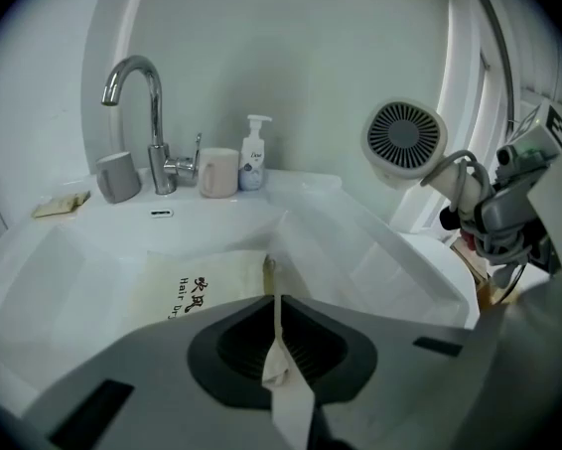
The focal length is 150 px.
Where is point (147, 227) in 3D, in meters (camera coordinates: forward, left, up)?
(0.259, 0.289, -0.007)

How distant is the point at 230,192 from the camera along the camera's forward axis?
0.308 metres

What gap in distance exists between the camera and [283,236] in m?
0.351

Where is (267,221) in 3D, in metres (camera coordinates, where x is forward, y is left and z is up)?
(0.349, 0.031, 0.009)

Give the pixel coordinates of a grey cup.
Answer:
(117, 177)

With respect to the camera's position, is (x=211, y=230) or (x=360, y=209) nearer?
(x=211, y=230)

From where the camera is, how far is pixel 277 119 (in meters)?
0.436

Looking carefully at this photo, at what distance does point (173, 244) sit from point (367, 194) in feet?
2.897

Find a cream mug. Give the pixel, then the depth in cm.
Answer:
(217, 172), 26.5 cm

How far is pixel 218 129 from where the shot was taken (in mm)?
401

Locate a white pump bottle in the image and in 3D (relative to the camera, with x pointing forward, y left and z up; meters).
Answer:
(252, 155), at (0.299, 0.060, 0.149)

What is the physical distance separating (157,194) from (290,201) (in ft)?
1.061

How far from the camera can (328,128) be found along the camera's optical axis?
1.626ft

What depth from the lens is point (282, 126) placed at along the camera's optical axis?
0.453 meters

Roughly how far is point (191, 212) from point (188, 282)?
143 millimetres

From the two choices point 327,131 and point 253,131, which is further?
point 327,131

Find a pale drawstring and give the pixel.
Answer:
(276, 329)

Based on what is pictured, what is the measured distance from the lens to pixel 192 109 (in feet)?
1.121

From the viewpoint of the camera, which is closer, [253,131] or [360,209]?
[253,131]

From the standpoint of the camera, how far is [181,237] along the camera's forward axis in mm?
295

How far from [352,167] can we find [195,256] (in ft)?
2.308

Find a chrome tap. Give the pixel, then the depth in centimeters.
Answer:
(157,110), 18.4 centimeters
